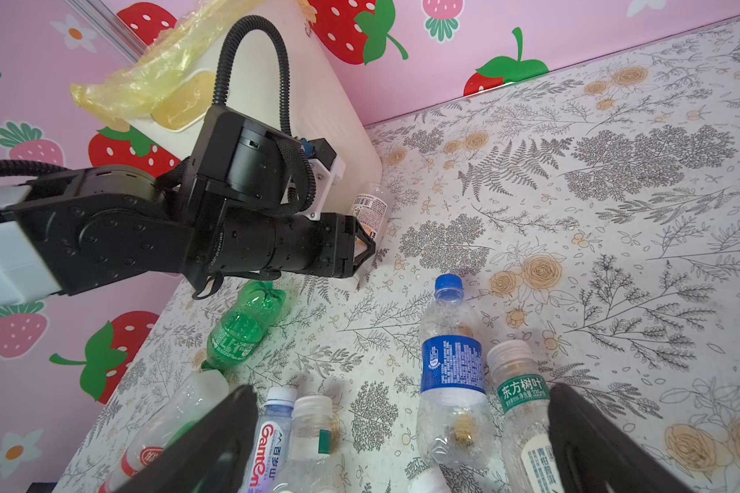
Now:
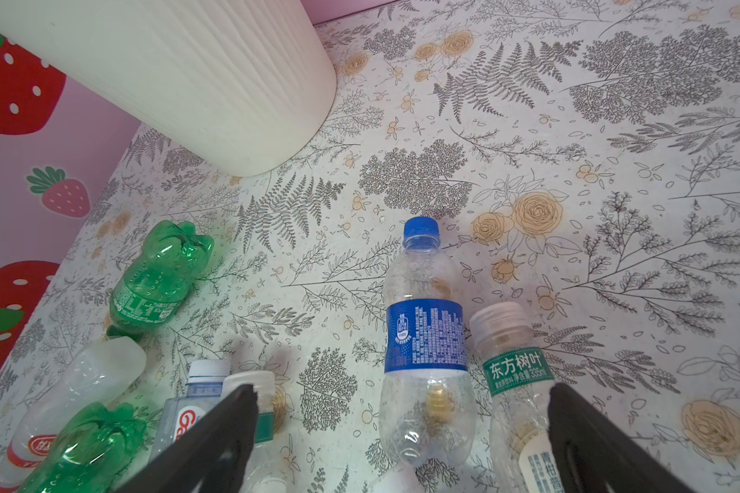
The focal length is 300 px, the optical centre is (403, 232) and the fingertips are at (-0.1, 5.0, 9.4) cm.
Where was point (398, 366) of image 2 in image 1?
[430, 386]
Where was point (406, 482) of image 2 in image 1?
[437, 481]
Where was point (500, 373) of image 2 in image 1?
[509, 393]
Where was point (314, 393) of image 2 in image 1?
[362, 419]
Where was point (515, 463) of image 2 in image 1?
[519, 458]
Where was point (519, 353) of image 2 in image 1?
[524, 378]
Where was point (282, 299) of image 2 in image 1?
[337, 341]
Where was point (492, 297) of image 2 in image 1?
[506, 339]
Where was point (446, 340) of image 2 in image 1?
[467, 367]
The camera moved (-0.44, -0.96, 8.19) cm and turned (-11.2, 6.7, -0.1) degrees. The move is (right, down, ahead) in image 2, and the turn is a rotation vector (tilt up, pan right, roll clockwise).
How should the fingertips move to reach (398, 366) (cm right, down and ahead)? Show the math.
Same point in image 1: (430, 386)
Lens distortion: small, but non-square pixels can throw off triangulation
Depth ≈ 19.1 cm
Right of the camera ≈ -0.3 cm
Down from the camera ≈ 8.0 cm
From the fingertips = (right, down, depth) − fingertips = (-0.3, 8.0, 19.1) − (-0.1, 5.0, 9.4) = (-0.2, 3.0, 9.7) cm
Would the fingertips close on that exact spot? no
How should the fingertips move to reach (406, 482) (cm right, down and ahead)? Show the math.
Same point in image 1: (437, 481)
Lens distortion: small
Corrected for the turn = (437, 481) rotated by (11.2, -6.7, 0.1) degrees = (399, 394)
Shift in y = 394 − 482 = -88 px
Pixels from centre = 394 − 232 = 162 px
Depth = (focal length × move down − pixels from centre × move ahead) ÷ shift = (300 × (-0.96) − 162 × 8.19) ÷ (-88) = (-288 − 1326.78) ÷ (-88) = -1614.78 ÷ (-88) = 18.3 cm
Right of the camera ≈ 0.2 cm
Down from the camera ≈ 14.3 cm
From the fingertips = (right, down, depth) − fingertips = (0.2, 14.3, 18.3) − (-0.1, 5.0, 9.4) = (0.3, 9.3, 8.9) cm
Would the fingertips close on that exact spot? no
